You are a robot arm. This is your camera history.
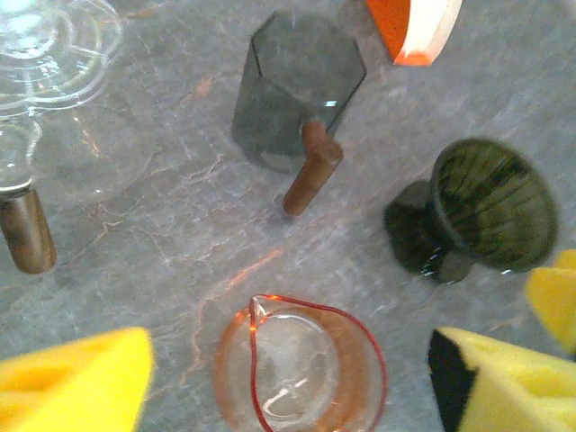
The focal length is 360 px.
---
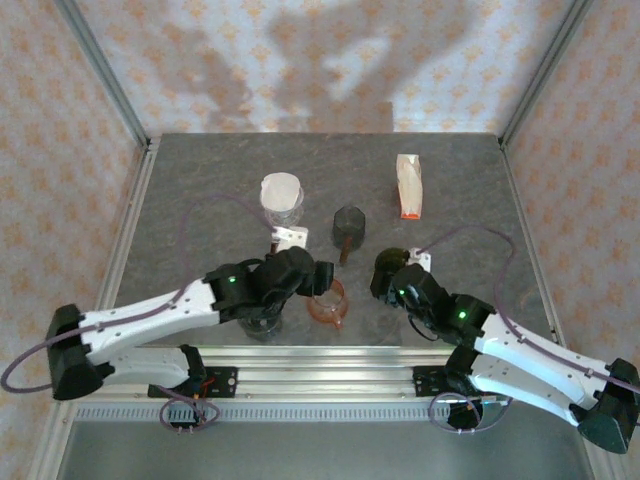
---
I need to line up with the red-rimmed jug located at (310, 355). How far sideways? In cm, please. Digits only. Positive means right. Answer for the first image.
1.8

